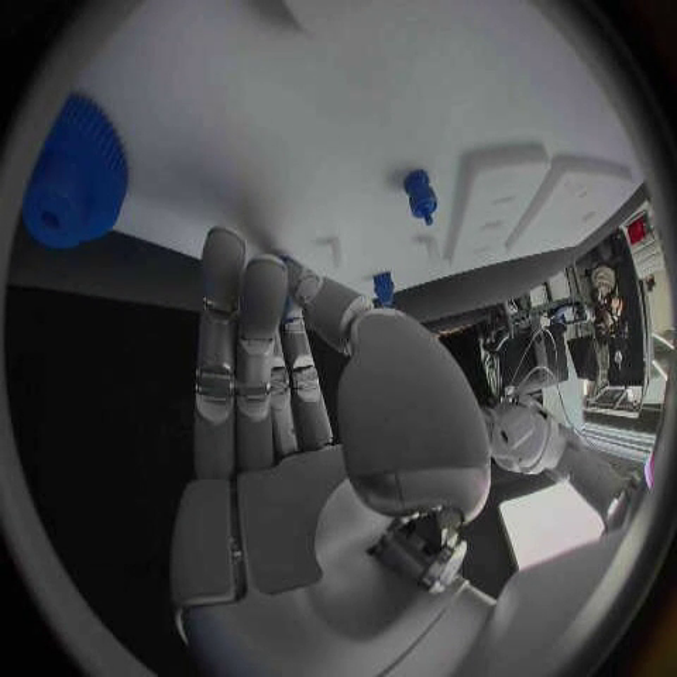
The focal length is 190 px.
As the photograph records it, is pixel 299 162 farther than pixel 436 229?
No

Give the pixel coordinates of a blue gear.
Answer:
(74,172)

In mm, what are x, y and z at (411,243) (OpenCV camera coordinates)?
(61, -60, 134)

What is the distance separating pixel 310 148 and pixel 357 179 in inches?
1.05

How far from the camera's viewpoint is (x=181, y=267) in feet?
0.380

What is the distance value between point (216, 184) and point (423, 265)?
18.1 centimetres

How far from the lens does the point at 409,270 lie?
18.3 cm

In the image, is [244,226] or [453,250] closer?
[244,226]

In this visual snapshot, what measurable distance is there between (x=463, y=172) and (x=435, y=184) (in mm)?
16

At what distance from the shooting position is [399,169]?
73mm

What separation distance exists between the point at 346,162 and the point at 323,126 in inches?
0.72

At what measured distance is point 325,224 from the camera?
10.6cm

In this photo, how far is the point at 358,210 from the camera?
0.098 m

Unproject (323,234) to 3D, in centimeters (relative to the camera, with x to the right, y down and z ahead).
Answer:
(-0.6, -5.3, 11.5)

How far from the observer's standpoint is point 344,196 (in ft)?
0.287

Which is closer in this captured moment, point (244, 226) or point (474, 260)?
point (244, 226)

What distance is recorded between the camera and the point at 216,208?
0.247 feet

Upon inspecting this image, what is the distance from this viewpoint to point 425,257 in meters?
0.158
